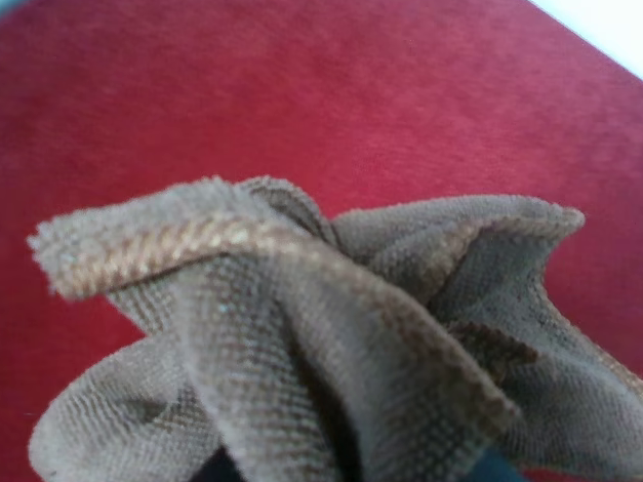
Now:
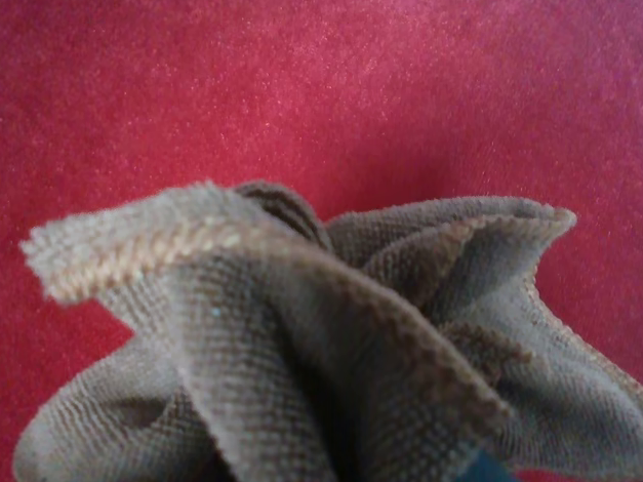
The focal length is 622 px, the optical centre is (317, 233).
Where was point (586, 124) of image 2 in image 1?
out of view
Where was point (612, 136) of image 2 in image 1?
out of view
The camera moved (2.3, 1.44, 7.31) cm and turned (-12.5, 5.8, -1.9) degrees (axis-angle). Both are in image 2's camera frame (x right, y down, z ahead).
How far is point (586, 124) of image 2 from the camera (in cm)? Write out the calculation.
In image 1: out of view, so can't triangulate
Depth ≈ 37.1 cm
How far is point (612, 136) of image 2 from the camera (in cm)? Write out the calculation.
In image 1: out of view, so can't triangulate
Depth ≈ 37.6 cm
